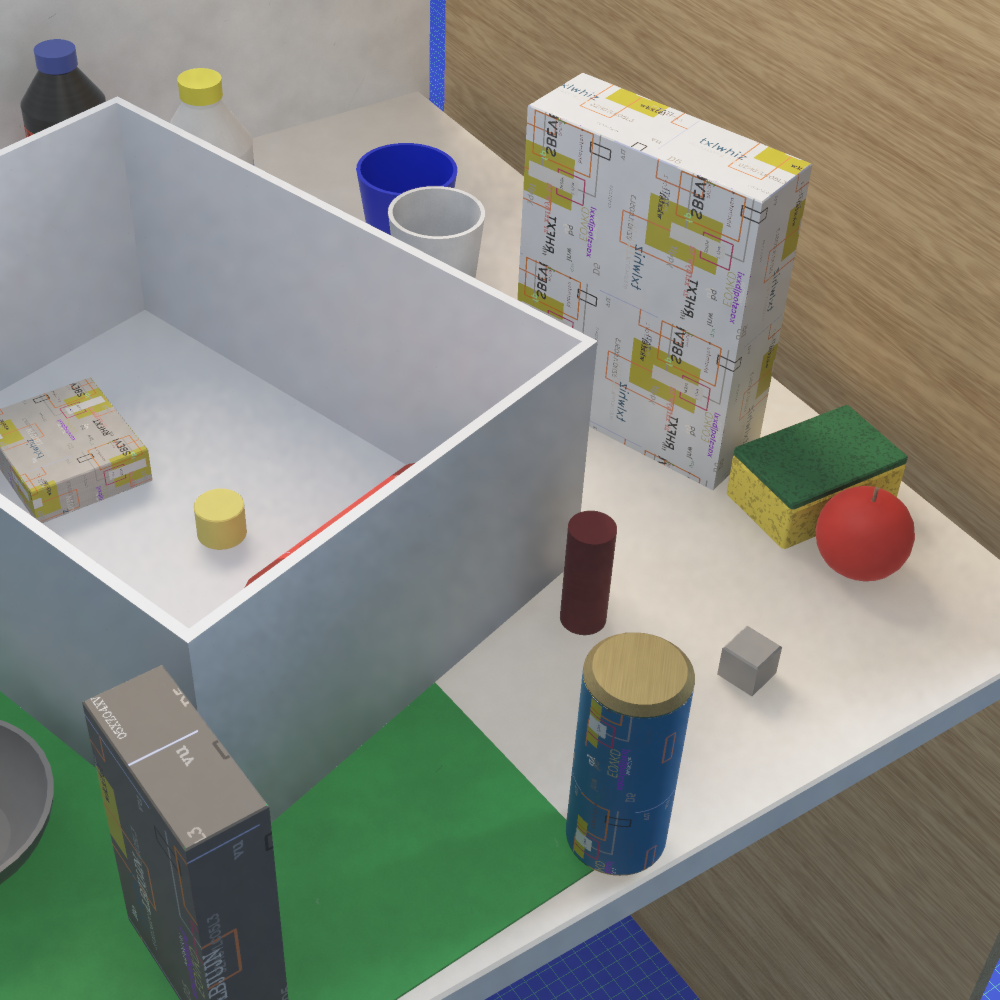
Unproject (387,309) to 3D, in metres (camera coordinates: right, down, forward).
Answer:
(-0.069, -0.117, 0.976)

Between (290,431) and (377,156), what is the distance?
0.822 ft

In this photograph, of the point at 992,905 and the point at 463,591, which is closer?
the point at 463,591

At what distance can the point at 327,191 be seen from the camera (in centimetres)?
130.2

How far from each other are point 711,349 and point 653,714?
320mm

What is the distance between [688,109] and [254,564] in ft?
1.586

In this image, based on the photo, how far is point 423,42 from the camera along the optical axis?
1.403 metres

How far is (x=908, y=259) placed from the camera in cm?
104.1

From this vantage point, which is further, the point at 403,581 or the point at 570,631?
the point at 570,631

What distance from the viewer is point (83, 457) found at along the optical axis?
100.0 cm

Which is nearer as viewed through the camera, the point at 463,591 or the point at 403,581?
the point at 403,581

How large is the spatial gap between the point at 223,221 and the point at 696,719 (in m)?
0.446

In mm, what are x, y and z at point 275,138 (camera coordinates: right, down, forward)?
(-192, -309, 1361)

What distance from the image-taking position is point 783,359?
46.87 inches

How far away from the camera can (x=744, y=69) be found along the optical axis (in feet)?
3.645

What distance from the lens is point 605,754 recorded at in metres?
0.757

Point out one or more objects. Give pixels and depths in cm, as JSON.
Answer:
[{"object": "cylinder", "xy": [220, 519], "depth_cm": 96.8}, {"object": "box", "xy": [69, 450], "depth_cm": 100.5}]

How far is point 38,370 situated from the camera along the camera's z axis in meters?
1.107
